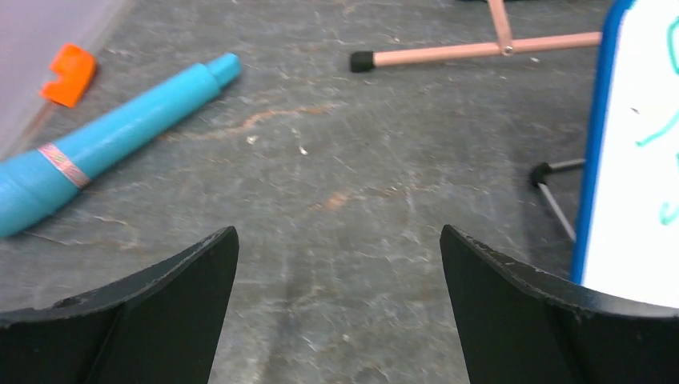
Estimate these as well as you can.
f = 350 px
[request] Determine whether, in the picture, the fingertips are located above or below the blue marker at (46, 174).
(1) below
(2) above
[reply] (1) below
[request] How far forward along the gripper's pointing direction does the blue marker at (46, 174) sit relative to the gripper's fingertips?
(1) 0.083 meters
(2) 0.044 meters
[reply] (1) 0.083 meters
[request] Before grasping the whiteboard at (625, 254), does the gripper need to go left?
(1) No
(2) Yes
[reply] (1) No
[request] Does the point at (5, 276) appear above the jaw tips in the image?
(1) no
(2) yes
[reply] (1) no
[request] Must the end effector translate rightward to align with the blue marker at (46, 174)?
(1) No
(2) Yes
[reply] (1) No
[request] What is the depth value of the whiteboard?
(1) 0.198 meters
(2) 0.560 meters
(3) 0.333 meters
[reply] (1) 0.198 meters
